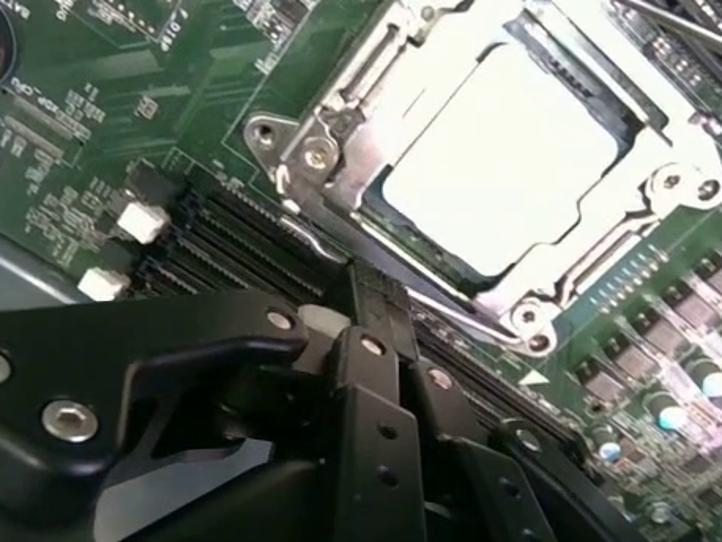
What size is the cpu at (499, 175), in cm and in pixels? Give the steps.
Actual size ~ 4.4 cm
Opposite edges: (441, 245), (570, 91)
Apparent size = sqrt((570 - 441)**2 + (245 - 91)**2) = 201 px
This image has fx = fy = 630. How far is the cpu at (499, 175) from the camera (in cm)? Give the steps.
Depth = focal length * actual size / apparent size = 630 * 4.4 / 201 = 13.8 cm
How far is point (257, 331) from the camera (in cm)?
11.0
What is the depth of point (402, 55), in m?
0.13
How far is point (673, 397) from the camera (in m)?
0.18
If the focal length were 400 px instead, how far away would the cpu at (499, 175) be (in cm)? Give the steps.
Depth = focal length * actual size / apparent size = 400 * 4.4 / 201 = 8.8 cm
